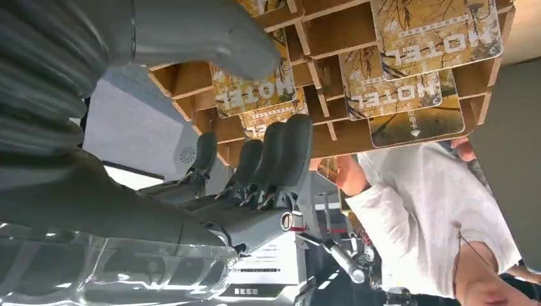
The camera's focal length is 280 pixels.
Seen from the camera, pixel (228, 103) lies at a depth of 169 mm.
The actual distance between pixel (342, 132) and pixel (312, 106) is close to 31 mm.
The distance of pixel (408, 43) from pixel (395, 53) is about 7 mm.
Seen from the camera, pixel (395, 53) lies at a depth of 137 mm.
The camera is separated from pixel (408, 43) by 135 mm.
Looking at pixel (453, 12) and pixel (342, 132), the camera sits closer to pixel (453, 12).
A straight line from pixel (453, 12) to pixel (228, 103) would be 124 mm long.
